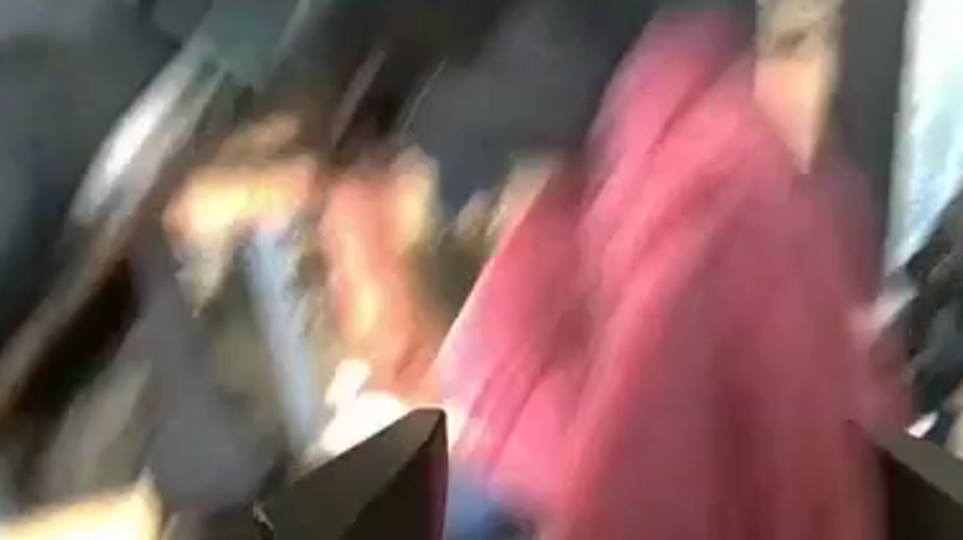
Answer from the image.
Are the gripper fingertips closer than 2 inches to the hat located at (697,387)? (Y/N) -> Y
